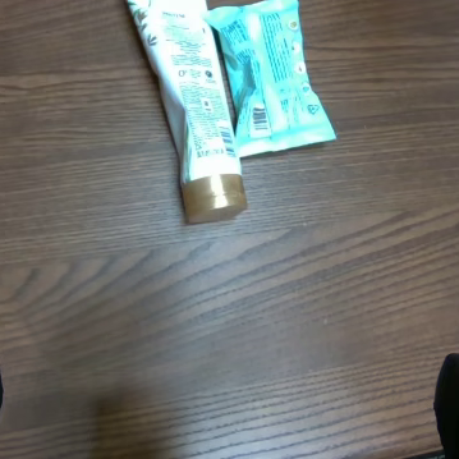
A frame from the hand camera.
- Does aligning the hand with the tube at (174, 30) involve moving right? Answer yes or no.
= No
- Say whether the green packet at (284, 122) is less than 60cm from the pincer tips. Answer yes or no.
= Yes
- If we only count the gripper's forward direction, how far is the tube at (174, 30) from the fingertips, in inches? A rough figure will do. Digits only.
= 12
